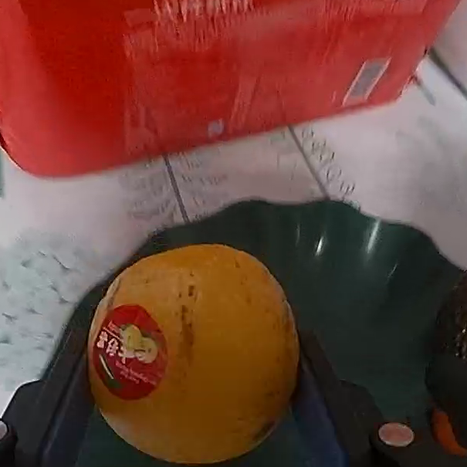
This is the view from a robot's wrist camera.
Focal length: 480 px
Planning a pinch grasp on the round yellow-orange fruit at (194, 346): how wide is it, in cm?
~4.6 cm
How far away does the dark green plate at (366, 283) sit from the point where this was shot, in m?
~0.227 m
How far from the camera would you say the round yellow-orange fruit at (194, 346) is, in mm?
~90 mm
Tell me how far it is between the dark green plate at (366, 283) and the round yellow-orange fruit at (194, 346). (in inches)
~6.4 in
